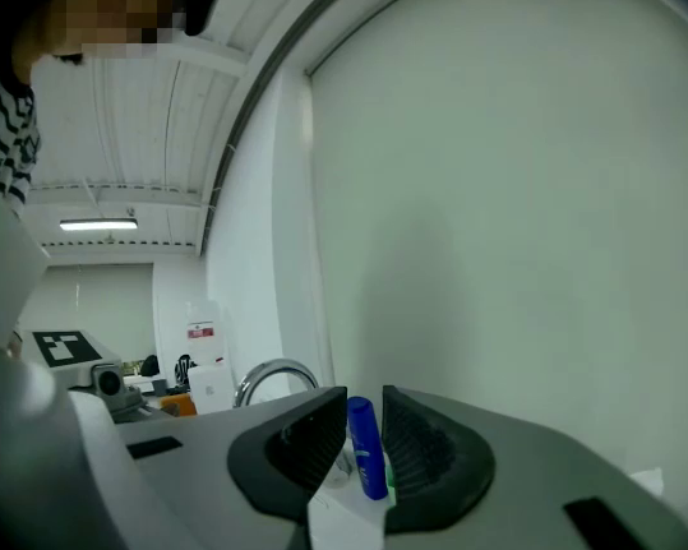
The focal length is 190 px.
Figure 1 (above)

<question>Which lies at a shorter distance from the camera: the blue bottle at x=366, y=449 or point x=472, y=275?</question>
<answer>The blue bottle at x=366, y=449</answer>
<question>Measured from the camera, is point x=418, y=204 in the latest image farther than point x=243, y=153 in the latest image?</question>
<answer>No</answer>
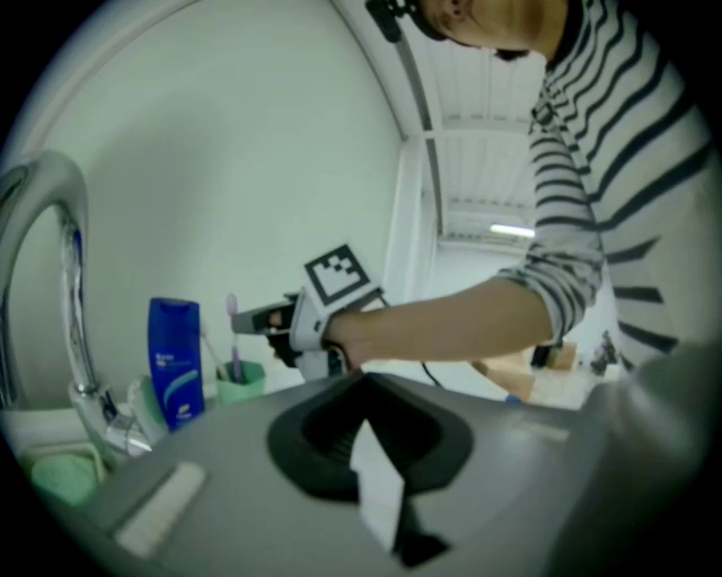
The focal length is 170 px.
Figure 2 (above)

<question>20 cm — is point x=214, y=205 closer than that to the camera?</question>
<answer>No</answer>
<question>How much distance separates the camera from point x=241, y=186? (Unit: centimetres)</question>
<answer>Around 31.8 cm</answer>
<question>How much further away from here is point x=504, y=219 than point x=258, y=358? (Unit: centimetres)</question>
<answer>Around 189.6 cm</answer>
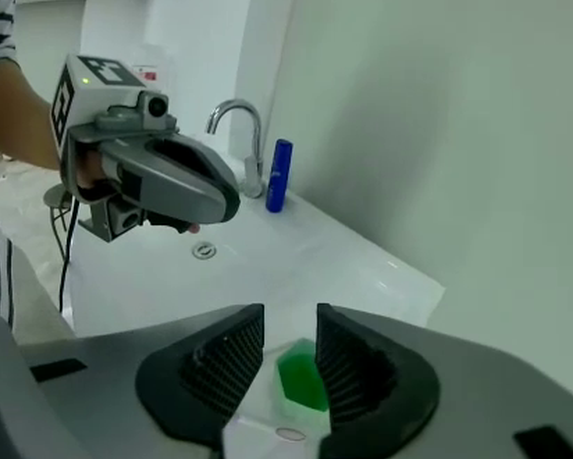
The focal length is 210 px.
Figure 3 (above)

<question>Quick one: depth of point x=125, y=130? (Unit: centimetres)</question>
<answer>Around 14.0 cm</answer>
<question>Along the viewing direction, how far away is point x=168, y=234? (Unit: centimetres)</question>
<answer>Around 58.9 cm</answer>
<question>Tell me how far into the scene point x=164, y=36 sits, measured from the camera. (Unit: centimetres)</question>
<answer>Around 116.5 cm</answer>
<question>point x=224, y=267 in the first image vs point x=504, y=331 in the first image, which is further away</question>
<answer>Point x=224, y=267 in the first image</answer>
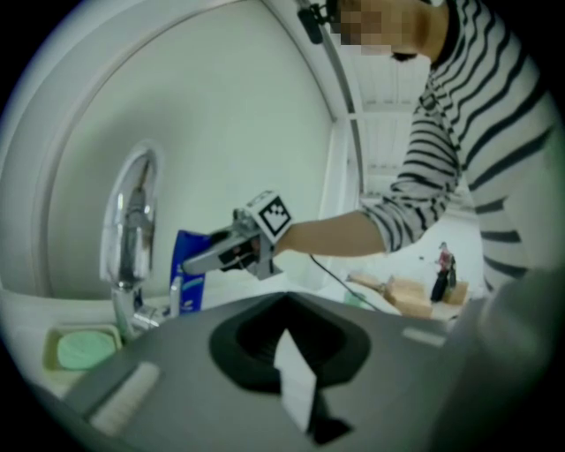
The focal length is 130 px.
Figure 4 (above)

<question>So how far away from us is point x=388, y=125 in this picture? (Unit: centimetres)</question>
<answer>Around 138.3 cm</answer>
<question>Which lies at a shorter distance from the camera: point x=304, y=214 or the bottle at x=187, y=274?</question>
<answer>The bottle at x=187, y=274</answer>
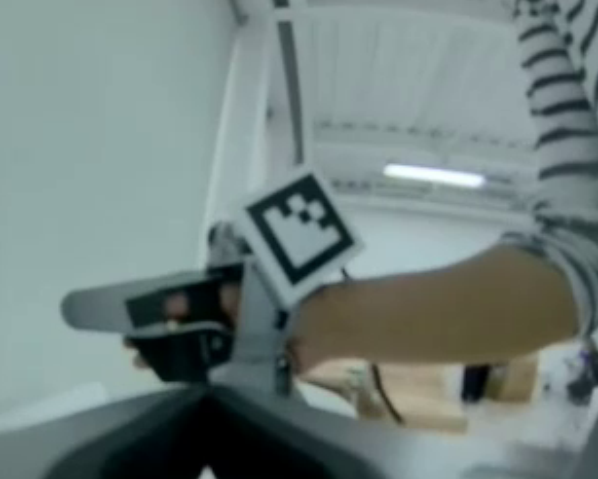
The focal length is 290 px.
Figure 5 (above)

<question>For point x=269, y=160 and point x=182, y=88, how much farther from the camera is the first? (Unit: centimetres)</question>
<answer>Around 145.4 cm</answer>
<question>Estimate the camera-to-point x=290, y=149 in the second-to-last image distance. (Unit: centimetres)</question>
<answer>Around 74.4 cm</answer>
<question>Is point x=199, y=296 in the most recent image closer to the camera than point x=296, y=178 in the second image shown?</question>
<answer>Yes</answer>
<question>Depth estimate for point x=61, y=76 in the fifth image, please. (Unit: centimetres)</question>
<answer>Around 38.2 cm</answer>
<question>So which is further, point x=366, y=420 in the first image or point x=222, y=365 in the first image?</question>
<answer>Point x=222, y=365 in the first image</answer>
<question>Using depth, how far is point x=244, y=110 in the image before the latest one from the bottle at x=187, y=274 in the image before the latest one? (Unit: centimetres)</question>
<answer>Around 60.7 cm</answer>
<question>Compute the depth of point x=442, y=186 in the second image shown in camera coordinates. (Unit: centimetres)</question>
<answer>Around 205.8 cm</answer>
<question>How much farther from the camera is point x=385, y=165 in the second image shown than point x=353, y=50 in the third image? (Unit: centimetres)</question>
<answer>61.8 cm</answer>
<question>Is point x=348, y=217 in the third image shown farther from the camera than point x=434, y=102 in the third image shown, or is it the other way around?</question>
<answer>Point x=348, y=217 in the third image shown</answer>
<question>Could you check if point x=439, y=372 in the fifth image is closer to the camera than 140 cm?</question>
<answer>No</answer>
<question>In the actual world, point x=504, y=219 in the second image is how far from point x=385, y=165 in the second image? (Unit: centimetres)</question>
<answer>Around 262.1 cm</answer>
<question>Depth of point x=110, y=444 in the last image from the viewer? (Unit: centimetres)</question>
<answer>Around 5.6 cm</answer>
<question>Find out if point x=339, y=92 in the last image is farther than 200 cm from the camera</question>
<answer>Yes</answer>
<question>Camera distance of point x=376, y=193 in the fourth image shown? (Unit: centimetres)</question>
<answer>Around 352.8 cm</answer>
